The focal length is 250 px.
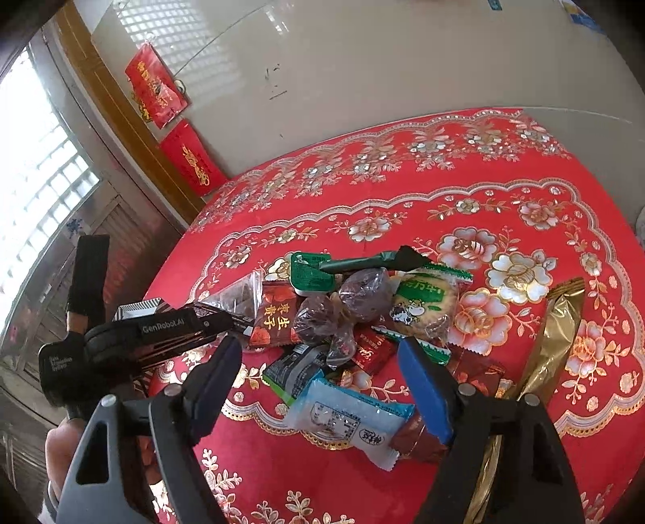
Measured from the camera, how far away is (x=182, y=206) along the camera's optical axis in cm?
74.9

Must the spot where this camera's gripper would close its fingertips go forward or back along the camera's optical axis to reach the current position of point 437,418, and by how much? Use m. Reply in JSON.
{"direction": "back", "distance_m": 0.067}

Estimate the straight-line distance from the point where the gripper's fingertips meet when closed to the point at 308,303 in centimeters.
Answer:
4.2

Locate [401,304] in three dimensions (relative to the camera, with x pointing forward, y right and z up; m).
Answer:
(0.176, 0.060, -0.024)

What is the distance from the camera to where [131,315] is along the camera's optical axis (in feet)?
1.412

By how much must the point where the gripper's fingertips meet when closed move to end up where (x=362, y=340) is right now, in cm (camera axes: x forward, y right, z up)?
(5.8, 3.2, -1.7)

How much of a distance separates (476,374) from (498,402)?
86 millimetres

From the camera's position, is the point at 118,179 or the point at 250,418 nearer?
the point at 250,418

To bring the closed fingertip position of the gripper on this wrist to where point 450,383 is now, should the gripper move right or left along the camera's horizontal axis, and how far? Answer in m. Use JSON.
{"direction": "right", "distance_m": 0.044}

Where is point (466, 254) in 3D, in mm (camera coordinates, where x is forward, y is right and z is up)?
(201, 135, 16)

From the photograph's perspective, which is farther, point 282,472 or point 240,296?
point 240,296

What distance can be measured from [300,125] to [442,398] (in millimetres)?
626

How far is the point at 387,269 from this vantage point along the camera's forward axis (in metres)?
0.173

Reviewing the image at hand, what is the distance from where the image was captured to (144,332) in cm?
12.0

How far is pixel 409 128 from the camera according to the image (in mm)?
418

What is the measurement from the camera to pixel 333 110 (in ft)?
1.603

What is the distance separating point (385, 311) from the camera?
0.182 meters

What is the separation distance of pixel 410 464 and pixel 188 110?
84.5 centimetres

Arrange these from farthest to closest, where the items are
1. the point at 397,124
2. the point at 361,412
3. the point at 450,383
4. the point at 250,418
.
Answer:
1. the point at 397,124
2. the point at 250,418
3. the point at 361,412
4. the point at 450,383

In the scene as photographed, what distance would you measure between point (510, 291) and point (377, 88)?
49.3 centimetres

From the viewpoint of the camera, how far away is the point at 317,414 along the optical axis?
0.454 feet

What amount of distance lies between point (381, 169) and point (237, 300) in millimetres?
280

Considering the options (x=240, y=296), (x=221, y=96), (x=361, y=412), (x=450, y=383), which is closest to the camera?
(x=450, y=383)

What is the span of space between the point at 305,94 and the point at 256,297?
1.599 feet

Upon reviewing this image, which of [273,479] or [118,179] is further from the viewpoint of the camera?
[118,179]

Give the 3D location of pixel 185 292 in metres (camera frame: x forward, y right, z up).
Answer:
(0.380, -0.229, -0.035)

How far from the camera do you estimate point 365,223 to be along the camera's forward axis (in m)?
0.288
